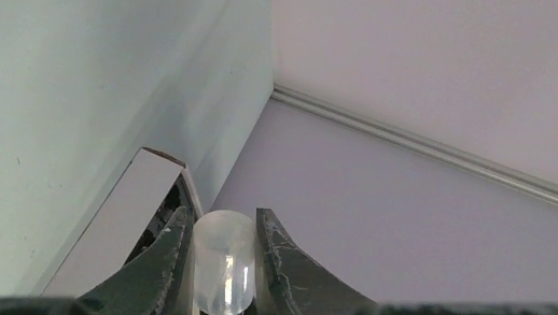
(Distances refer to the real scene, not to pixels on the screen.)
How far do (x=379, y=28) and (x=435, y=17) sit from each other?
91 mm

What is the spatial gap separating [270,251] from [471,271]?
3.006 ft

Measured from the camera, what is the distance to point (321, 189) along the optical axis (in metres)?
0.982

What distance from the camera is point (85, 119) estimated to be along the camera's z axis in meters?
0.414

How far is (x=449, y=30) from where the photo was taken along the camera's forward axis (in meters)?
0.720

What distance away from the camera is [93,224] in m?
0.485

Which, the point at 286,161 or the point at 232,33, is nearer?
the point at 232,33

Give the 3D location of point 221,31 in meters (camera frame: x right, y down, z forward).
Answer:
(-0.081, -0.175, 0.641)

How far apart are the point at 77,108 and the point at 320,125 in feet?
2.310

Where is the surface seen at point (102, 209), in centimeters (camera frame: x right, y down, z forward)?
(-19.4, 5.7, 49.3)

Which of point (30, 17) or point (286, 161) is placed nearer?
point (30, 17)

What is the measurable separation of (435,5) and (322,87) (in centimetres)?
32.0

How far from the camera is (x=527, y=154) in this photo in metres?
0.911

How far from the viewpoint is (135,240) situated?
0.478 m

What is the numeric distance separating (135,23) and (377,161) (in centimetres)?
68.7

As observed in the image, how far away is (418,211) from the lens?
3.172 feet

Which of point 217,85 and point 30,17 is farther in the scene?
point 217,85

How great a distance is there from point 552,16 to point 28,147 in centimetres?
64.7

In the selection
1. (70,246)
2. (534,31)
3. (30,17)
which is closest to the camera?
(30,17)

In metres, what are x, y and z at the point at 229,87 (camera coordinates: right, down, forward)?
(-0.082, -0.115, 0.760)

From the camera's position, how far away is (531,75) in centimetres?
73.8

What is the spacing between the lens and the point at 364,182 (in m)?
0.990

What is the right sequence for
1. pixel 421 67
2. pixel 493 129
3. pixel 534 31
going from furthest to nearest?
1. pixel 493 129
2. pixel 421 67
3. pixel 534 31
